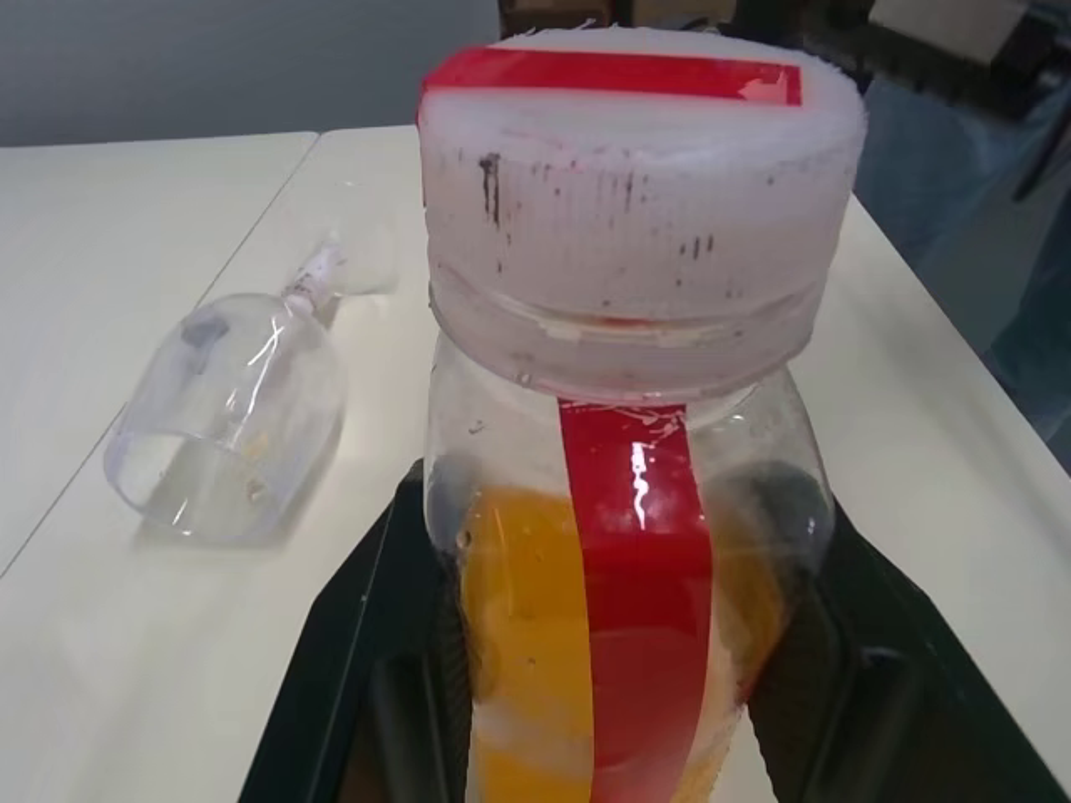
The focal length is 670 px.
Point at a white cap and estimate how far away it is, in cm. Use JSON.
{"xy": [633, 243], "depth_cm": 5.3}
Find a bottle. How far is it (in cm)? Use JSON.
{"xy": [593, 634], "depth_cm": 6.1}
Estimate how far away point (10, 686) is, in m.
0.201
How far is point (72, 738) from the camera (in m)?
0.187
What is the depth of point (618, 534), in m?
0.057
